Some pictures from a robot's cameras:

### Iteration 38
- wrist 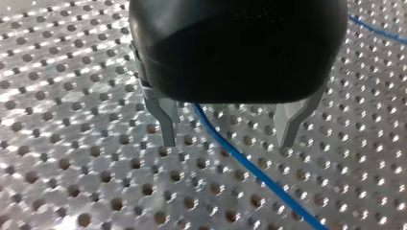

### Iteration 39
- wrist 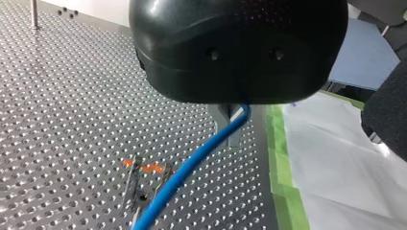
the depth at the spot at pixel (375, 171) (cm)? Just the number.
64.6
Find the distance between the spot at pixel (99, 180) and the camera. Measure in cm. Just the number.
39.5
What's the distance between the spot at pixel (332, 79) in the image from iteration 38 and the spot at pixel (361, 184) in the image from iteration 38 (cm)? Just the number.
9.7
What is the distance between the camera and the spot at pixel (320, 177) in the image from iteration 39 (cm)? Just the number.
54.9
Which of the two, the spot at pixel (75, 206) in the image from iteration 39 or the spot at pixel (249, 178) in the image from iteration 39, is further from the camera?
spot at pixel (249, 178) in the image from iteration 39
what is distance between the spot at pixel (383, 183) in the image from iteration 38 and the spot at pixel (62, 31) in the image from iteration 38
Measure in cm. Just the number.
28.1
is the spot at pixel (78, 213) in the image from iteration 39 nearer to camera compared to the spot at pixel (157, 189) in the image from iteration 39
yes
